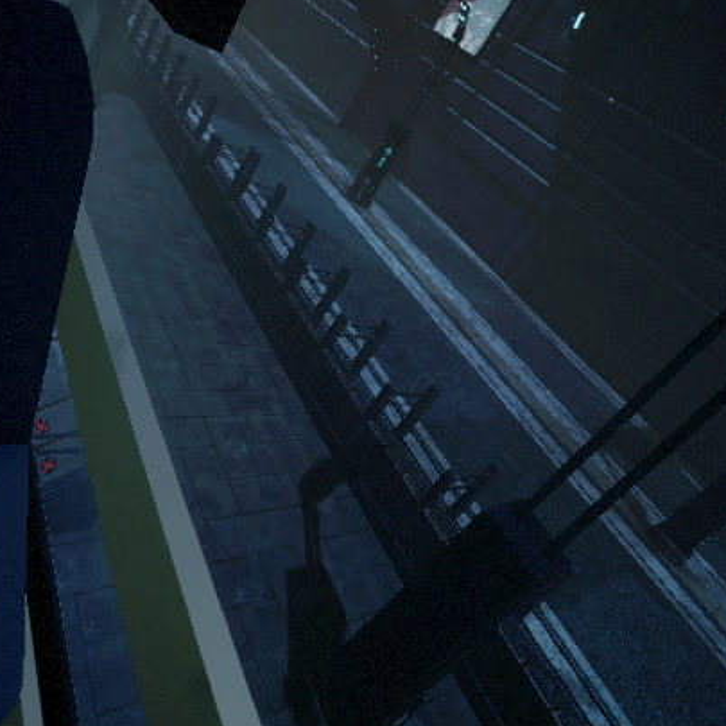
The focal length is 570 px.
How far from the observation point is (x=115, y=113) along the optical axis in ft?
37.1

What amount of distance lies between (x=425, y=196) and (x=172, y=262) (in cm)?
1359

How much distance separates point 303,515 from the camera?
20.9 feet

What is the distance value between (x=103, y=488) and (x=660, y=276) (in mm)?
15751

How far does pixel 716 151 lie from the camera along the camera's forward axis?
45.9 ft

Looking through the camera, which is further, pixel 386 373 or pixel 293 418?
pixel 386 373

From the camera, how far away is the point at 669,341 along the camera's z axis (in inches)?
576

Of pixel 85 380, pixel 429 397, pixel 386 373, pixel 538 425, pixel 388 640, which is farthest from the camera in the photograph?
pixel 538 425

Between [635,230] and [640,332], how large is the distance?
2677mm

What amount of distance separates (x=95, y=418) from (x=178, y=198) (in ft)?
31.9

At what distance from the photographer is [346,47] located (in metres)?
23.1

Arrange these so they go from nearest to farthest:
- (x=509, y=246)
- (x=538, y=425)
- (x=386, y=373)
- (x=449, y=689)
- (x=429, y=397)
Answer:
(x=449, y=689)
(x=429, y=397)
(x=386, y=373)
(x=538, y=425)
(x=509, y=246)

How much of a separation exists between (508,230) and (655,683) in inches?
513

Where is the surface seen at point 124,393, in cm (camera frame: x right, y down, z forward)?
(-50, 6, 121)

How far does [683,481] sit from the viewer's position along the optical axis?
13277 mm

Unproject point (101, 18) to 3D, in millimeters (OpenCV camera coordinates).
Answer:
(-4499, -5910, 9021)

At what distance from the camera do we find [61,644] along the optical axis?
2.17 m

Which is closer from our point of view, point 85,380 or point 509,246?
point 85,380

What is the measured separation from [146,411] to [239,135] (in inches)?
594

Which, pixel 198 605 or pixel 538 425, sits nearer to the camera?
pixel 198 605

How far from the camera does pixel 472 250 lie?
61.4 ft

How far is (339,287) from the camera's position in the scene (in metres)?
8.69

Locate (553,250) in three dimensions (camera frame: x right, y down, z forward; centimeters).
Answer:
(559, -339, 1678)
